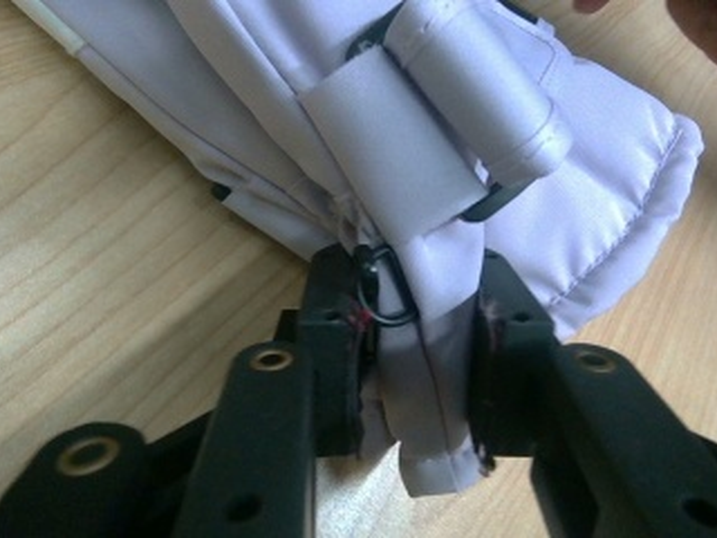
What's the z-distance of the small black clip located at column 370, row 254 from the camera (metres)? It's roughly 0.081 metres from the lens.
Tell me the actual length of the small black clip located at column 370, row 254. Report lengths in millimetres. About 15 millimetres.
